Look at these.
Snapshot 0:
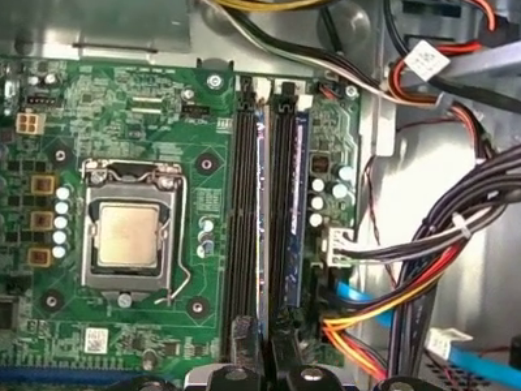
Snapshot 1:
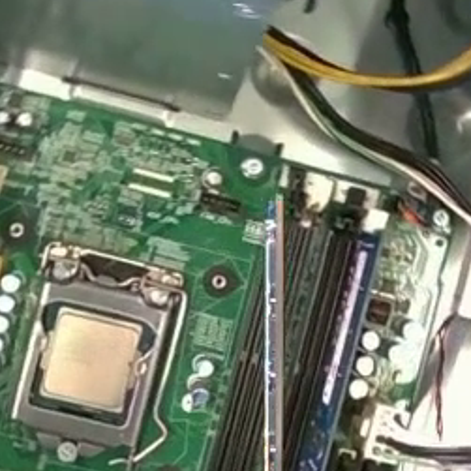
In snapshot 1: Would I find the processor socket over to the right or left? left
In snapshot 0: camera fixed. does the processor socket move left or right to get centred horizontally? right
